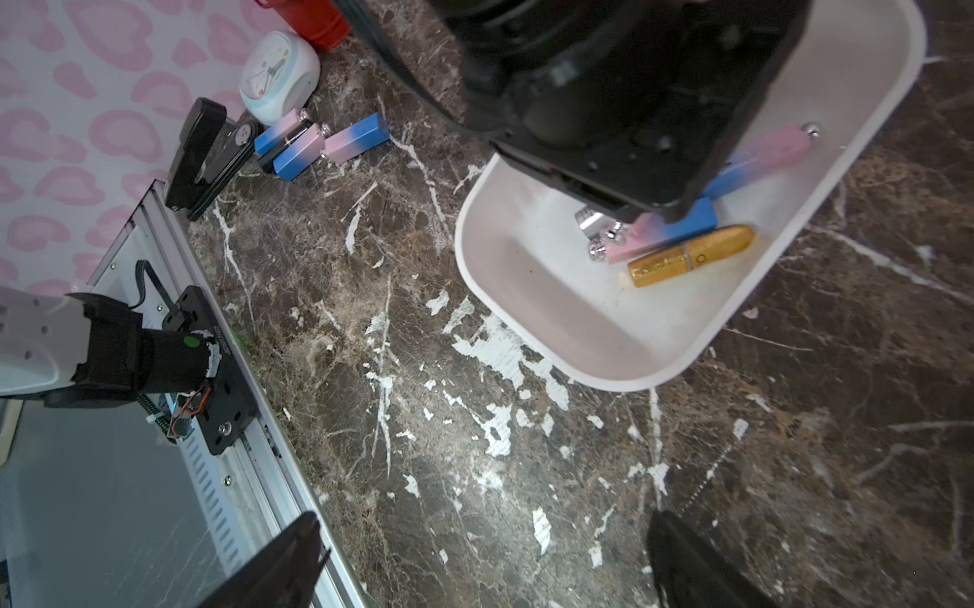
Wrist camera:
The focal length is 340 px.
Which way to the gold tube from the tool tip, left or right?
right
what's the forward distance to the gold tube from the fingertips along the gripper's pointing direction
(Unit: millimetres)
around 152mm
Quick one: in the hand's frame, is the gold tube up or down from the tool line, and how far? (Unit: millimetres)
up: 10mm
